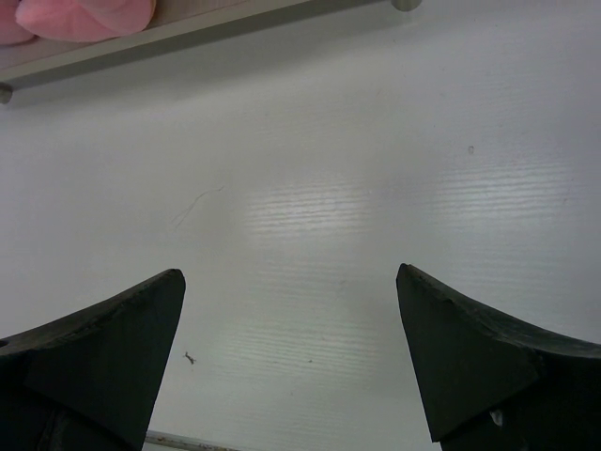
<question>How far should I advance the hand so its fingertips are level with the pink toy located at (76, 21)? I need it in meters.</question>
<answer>0.186 m</answer>
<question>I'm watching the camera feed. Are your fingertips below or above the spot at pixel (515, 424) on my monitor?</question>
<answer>above</answer>
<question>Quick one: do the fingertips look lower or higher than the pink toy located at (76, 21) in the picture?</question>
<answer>lower</answer>
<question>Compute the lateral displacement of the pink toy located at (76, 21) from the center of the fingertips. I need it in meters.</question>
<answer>left 0.146 m</answer>
